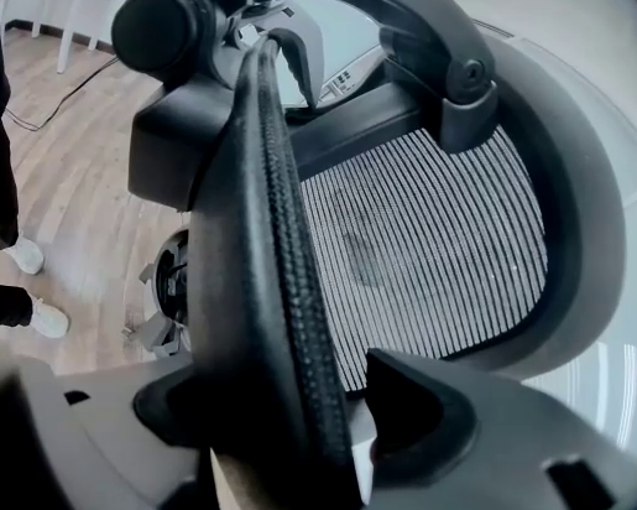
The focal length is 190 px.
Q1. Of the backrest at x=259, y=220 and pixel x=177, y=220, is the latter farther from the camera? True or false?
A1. True.

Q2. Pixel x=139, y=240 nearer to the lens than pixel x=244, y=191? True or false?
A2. False.

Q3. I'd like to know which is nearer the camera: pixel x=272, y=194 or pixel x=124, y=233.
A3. Pixel x=272, y=194.

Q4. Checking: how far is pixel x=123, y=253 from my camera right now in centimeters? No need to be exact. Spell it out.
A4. Fifty-eight centimetres.

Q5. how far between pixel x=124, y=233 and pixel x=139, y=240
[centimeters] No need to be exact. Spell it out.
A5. Eight centimetres.

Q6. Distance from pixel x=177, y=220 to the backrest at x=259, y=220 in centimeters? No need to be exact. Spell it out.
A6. One hundred eight centimetres.

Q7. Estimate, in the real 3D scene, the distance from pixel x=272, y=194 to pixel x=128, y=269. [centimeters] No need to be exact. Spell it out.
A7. Ninety-seven centimetres.

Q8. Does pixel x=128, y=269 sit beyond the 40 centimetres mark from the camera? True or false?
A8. True.

